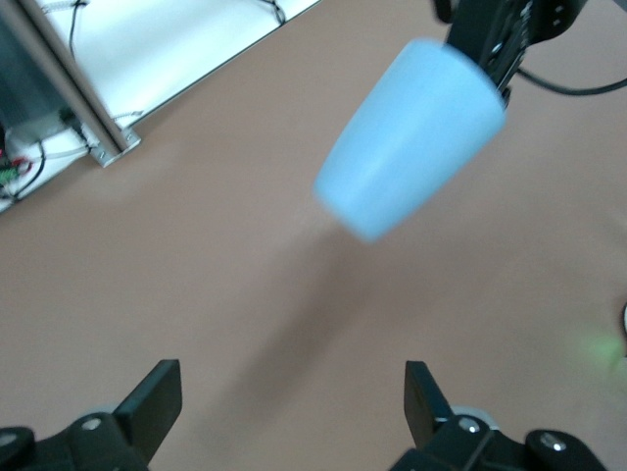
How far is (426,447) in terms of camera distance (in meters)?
0.093

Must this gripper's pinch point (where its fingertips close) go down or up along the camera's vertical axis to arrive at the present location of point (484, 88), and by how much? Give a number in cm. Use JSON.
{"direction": "up", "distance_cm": 17.5}

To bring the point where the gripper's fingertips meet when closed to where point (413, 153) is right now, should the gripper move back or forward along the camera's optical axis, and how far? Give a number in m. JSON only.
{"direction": "forward", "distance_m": 0.130}

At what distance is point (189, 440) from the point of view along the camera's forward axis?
1.943 feet

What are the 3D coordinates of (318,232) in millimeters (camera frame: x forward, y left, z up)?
(716, -4, 14)

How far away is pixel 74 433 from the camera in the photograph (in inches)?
3.96

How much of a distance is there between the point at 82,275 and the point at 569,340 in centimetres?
90.2

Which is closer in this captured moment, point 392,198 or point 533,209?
point 392,198

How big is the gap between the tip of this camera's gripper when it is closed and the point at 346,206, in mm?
179

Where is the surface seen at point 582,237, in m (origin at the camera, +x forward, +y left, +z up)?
(0.800, -0.565, 0.004)

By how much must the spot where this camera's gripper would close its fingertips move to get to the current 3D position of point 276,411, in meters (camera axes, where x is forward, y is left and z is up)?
(0.458, 0.055, -0.220)

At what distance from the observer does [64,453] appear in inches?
3.86

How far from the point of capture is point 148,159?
70.6 cm

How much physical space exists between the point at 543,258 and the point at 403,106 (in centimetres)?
63.8

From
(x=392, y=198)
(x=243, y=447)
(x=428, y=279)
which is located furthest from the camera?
(x=428, y=279)

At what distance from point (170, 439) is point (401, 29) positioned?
37.57 inches

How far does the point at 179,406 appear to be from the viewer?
14.9 centimetres

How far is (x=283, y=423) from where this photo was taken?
24.37 inches

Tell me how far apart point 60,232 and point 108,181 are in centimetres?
11.8

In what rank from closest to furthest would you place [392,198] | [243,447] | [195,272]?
[392,198] → [243,447] → [195,272]

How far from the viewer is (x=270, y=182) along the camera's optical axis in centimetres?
72.9

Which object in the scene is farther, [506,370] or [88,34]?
[88,34]

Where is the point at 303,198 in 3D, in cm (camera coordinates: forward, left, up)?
(73.0, 2.6, 7.8)

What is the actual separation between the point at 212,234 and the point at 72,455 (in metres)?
0.608

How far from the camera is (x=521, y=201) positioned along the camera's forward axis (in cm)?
80.2

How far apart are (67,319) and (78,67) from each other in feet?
1.278

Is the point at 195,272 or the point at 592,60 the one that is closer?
the point at 195,272
